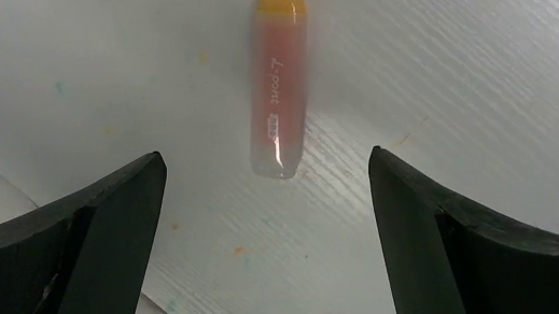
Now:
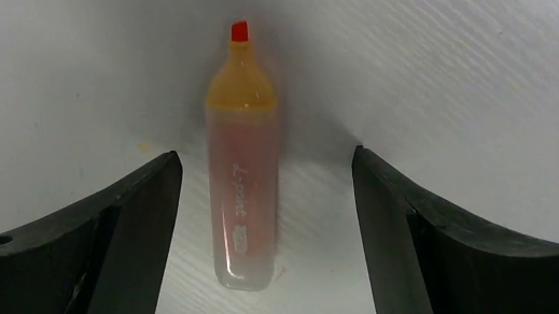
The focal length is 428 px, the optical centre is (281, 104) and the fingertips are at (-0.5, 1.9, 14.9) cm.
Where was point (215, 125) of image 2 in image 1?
[259, 27]
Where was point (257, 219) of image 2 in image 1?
[288, 108]
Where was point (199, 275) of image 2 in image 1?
[234, 165]
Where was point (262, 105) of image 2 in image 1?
[297, 12]
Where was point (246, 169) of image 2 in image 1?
[282, 63]
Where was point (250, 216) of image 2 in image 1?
[282, 105]
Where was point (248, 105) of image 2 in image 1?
[286, 11]
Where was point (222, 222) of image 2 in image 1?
[259, 110]
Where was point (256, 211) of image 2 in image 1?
[287, 99]
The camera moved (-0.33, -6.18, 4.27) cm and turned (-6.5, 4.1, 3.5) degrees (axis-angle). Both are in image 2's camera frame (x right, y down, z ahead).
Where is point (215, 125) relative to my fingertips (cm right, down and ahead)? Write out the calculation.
Match in image 1: (259, 27)
Lens distortion: small
Corrected for the turn = (259, 27) rotated by (6.5, -4.1, -3.5) degrees = (221, -23)
Parallax in y = -23 - 125 = -148 px
Pixels from centre = -23 - 104 = -127 px
Depth = (focal length * move down - pixels from centre * move ahead) / parallax = (428 * (-6.18) - (-127) * 4.27) / (-148) = (-2645.04 - (-542.29)) / (-148) = -2102.75 / (-148) = 14.2 cm
Right of the camera = (x - centre x) * depth / focal length = (215 - 281) * 14.2 / 428 = -2.2 cm
Down from the camera = (y - centre y) * depth / focal length = (125 - 104) * 14.2 / 428 = 0.7 cm
From the fingertips = (right, down, depth) - fingertips = (-2.2, 0.7, 14.2) - (-0.5, 1.9, 14.9) = (-1.7, -1.2, -0.7) cm
If I closed now, would that point be between the fingertips? maybe
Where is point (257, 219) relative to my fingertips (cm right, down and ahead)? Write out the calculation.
Match in image 1: (288, 108)
Lens distortion: small
Corrected for the turn = (288, 108) rotated by (6.5, -4.1, -3.5) degrees = (256, 60)
Parallax in y = 60 - 219 = -159 px
Pixels from centre = 60 - 104 = -44 px
Depth = (focal length * move down - pixels from centre * move ahead) / parallax = (428 * (-6.18) - (-44) * 4.27) / (-159) = (-2645.04 - (-187.88)) / (-159) = -2457.16 / (-159) = 15.5 cm
Right of the camera = (x - centre x) * depth / focal length = (257 - 281) * 15.5 / 428 = -0.9 cm
Down from the camera = (y - centre y) * depth / focal length = (219 - 104) * 15.5 / 428 = 4.2 cm
From the fingertips = (right, down, depth) - fingertips = (-0.9, 4.2, 15.5) - (-0.5, 1.9, 14.9) = (-0.4, 2.3, 0.6) cm
If I closed now, would that point be between the fingertips? no
